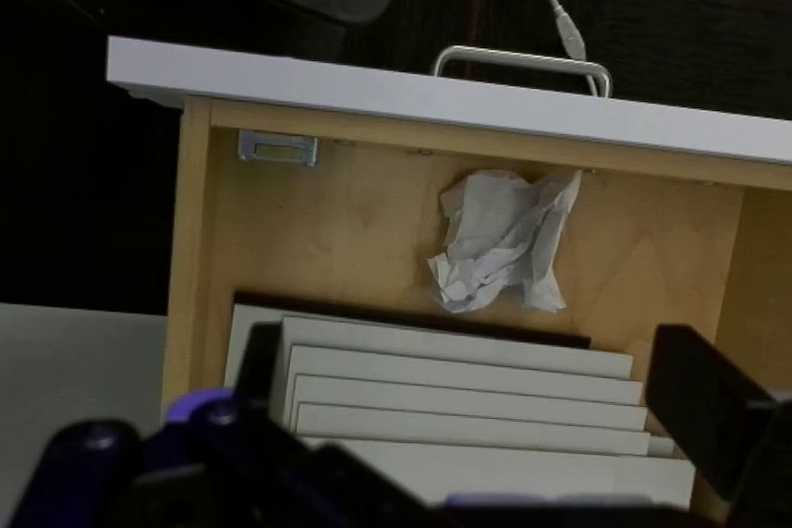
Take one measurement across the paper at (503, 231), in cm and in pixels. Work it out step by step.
True size: about 7.0 cm
Opposite edges: (503, 288), (504, 171)
Apparent size = sqrt((504 - 503)^2 + (288 - 171)^2) = 117 px
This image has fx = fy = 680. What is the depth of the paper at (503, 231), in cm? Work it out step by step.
Depth = focal length * true size / apparent size = 680 * 7.0 / 117 = 40.7 cm
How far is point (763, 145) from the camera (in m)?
0.324
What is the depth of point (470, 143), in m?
0.333
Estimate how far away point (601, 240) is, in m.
0.442
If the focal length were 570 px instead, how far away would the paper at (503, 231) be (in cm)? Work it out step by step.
Depth = focal length * true size / apparent size = 570 * 7.0 / 117 = 34.1 cm
